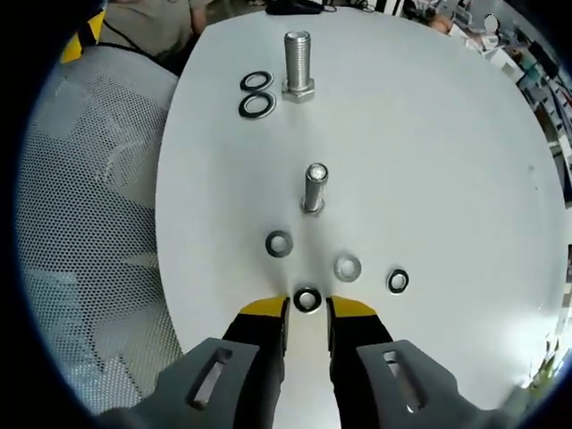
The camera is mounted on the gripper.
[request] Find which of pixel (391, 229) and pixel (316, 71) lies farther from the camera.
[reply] pixel (316, 71)
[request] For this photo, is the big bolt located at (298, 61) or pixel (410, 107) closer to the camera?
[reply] big bolt located at (298, 61)
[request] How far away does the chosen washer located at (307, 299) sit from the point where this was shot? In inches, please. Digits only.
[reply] 4.9
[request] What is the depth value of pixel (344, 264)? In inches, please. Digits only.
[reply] 5.0
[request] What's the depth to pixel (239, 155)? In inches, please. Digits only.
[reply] 5.7
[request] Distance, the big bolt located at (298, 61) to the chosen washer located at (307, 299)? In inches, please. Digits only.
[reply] 7.0
